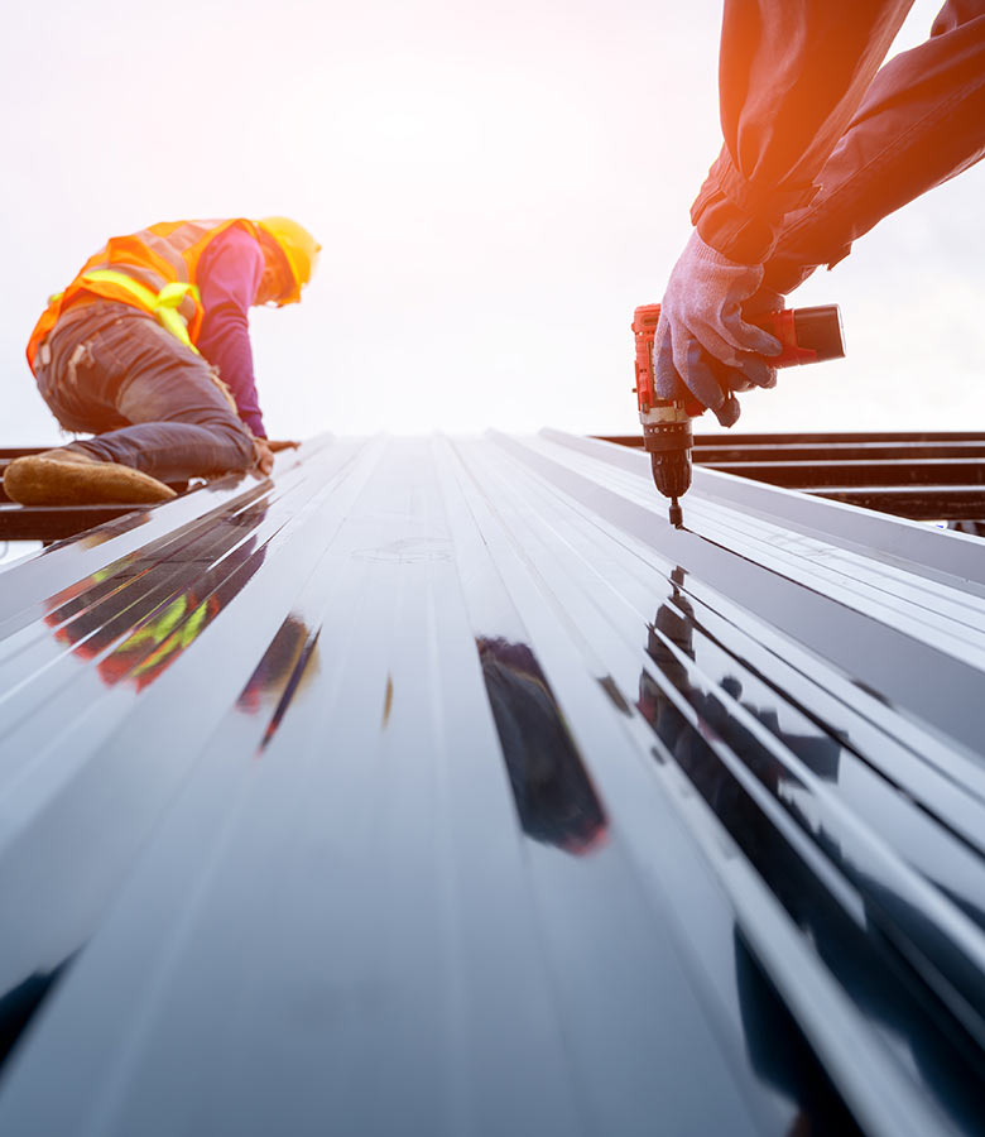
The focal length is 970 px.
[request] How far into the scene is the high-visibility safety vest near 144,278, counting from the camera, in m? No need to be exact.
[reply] 1.82m
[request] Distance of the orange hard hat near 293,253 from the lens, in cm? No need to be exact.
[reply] 222cm
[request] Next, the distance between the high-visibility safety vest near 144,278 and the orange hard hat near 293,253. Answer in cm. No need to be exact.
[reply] 49cm
